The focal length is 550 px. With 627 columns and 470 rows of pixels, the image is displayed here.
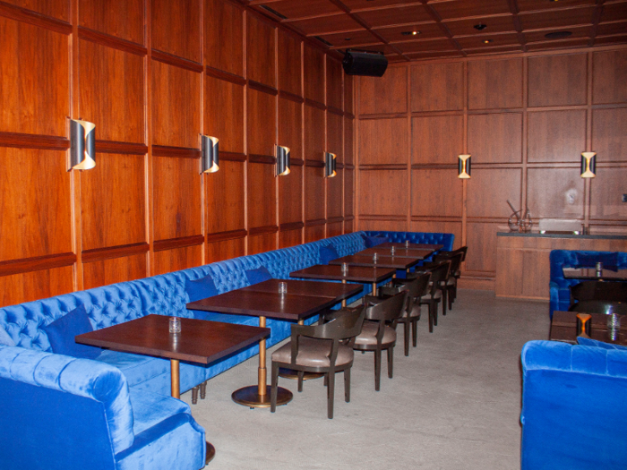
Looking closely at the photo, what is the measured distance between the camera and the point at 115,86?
4.59 metres

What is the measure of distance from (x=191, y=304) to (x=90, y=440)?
180 cm

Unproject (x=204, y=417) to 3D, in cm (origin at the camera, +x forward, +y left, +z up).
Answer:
(402, 80, -134)

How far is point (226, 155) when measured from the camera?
6.09 meters

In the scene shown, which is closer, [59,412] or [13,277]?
[59,412]

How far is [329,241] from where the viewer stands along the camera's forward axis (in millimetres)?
8266

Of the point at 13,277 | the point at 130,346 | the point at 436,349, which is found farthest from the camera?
the point at 436,349

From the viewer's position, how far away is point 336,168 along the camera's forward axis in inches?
365

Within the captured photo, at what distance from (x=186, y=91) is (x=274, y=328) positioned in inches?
101

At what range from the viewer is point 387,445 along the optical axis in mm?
3568

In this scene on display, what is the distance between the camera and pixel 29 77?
3.85 m

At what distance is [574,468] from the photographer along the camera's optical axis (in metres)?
2.64

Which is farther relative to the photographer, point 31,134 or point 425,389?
point 425,389

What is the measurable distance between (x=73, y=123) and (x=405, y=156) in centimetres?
679

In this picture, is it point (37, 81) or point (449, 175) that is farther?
point (449, 175)

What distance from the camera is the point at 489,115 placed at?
9.39 meters

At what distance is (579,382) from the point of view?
2.56m

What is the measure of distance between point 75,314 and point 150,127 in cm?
197

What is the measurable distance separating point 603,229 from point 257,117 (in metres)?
5.93

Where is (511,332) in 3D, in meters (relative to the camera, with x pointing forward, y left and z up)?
(6.53, -2.36, -1.17)

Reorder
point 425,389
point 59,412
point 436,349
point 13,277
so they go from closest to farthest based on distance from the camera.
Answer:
point 59,412
point 13,277
point 425,389
point 436,349

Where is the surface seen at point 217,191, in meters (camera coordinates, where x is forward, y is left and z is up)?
(5.99, 1.05, 0.48)

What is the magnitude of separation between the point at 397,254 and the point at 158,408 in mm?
4945
